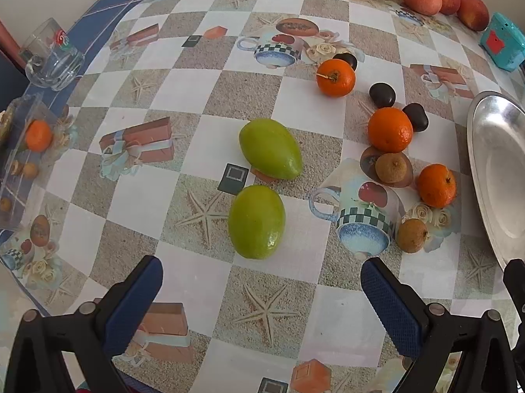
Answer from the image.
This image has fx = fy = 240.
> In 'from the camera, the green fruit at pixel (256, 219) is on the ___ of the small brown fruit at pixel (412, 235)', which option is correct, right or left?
left
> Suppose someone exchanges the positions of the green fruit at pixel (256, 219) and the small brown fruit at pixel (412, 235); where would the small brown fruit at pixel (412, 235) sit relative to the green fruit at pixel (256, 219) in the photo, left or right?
left
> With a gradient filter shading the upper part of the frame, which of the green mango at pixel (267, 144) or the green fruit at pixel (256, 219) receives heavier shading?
the green mango
